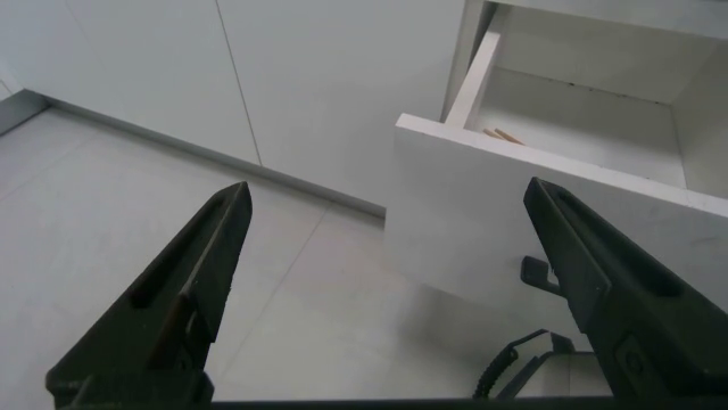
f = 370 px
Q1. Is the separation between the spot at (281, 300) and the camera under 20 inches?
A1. No.

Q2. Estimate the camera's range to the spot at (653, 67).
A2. Depth: 20.7 inches.

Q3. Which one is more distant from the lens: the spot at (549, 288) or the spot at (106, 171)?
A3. That would be the spot at (106, 171).

